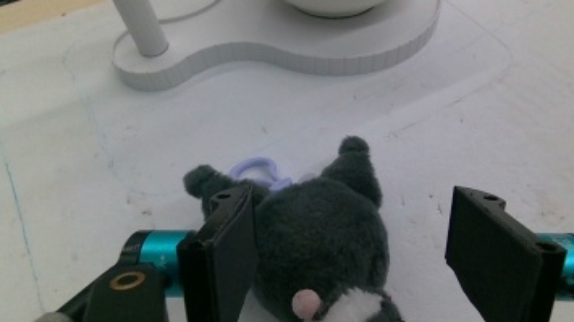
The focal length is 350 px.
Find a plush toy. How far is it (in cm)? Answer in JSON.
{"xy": [322, 235], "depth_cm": 12.9}
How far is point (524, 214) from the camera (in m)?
0.19
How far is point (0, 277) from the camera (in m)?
0.18
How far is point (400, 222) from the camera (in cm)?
19.1
